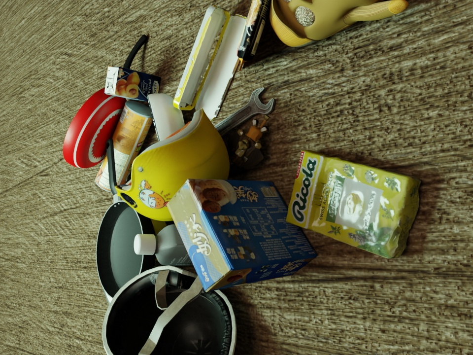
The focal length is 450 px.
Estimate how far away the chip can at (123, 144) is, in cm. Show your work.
Edge pixels: (142, 102), (106, 191)
Actual size across the line of sight: about 22.8 cm
Size in the image = sqrt((142 - 106)^2 + (191 - 102)^2) = 96 px
Distance from the camera = focal length * actual size / size in the image = 450 * 22.8 / 96 = 106.9 cm
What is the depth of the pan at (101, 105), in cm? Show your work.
Edge pixels: (142, 35), (93, 166)
Actual size across the line of sight: about 33.1 cm
Size in the image = sqrt((142 - 93)^2 + (166 - 35)^2) = 140 px
Distance from the camera = focal length * actual size / size in the image = 450 * 33.1 / 140 = 106.4 cm
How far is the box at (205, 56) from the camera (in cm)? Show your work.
Edge pixels: (226, 10), (188, 110)
Actual size across the line of sight: about 20.5 cm
Size in the image = sqrt((226 - 188)^2 + (110 - 10)^2) = 107 px
Distance from the camera = focal length * actual size / size in the image = 450 * 20.5 / 107 = 86.2 cm
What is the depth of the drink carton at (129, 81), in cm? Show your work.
Edge pixels: (106, 79), (158, 90)
Actual size across the line of sight: about 12.1 cm
Size in the image = sqrt((158 - 106)^2 + (90 - 79)^2) = 53 px
Distance from the camera = focal length * actual size / size in the image = 450 * 12.1 / 53 = 102.7 cm
